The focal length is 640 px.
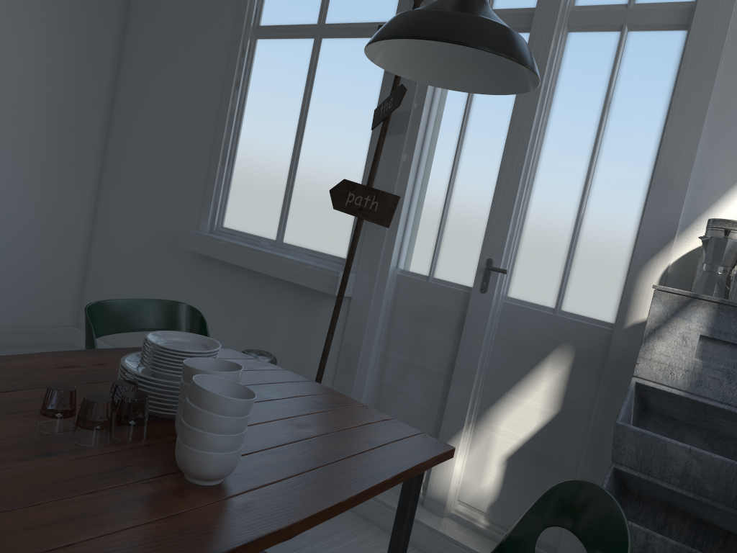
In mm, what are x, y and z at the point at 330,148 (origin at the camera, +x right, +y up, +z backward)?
(-232, 857, -3924)

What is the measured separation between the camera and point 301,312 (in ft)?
12.9

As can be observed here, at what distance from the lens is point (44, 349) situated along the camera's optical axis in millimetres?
5128

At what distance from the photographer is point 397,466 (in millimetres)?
1668

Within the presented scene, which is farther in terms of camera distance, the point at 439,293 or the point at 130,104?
the point at 130,104

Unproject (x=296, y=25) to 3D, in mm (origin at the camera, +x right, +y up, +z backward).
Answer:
(-465, 1702, -4140)

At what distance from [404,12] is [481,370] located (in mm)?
1751

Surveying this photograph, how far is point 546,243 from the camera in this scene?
10.1 feet

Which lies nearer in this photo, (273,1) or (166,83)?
(273,1)

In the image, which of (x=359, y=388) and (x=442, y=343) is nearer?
(x=442, y=343)

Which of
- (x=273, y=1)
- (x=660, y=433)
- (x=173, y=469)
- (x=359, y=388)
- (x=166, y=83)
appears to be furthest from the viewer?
(x=166, y=83)

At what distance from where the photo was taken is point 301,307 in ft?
12.9

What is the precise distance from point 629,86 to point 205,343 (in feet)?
7.29

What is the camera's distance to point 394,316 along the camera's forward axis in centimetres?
357

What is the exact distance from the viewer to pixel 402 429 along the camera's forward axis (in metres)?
1.99

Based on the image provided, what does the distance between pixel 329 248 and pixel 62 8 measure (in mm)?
2966

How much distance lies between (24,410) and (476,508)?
232cm

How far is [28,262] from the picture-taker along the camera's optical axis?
5075mm

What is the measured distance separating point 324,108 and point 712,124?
2203mm

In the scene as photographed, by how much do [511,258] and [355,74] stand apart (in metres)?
1.53

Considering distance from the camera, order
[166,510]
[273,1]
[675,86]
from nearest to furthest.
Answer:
[166,510]
[675,86]
[273,1]

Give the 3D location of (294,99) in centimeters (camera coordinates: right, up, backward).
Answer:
(-48, 122, -412)

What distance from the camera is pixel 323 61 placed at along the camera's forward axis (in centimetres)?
399
